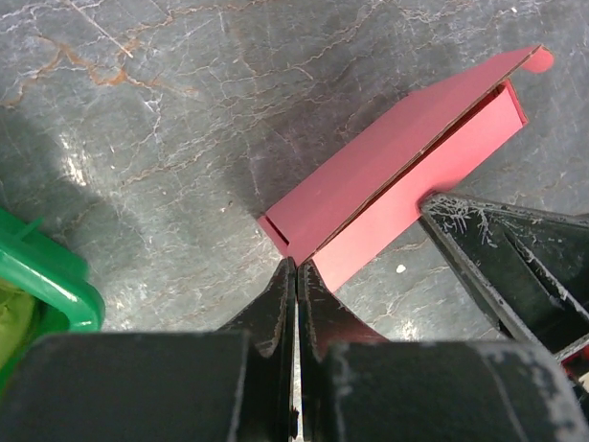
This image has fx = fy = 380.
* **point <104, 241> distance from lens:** 0.210 metres
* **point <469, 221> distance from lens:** 0.162 metres
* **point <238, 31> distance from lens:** 0.200 metres
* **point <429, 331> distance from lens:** 0.298 metres
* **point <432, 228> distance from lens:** 0.168 metres
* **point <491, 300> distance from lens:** 0.154 metres
